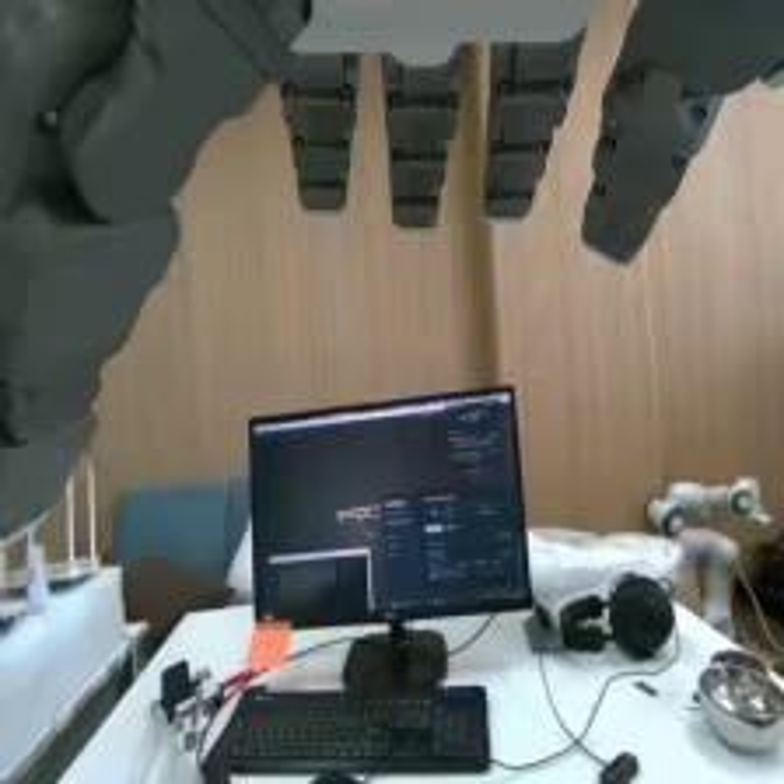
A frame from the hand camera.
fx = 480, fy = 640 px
Measured across, the black monitor comes to 53 cm.
The camera sees the black monitor at a depth of 95 cm.
The keyboard at (442, 729) and the black monitor at (397, 512) sit about 30 cm from each other.
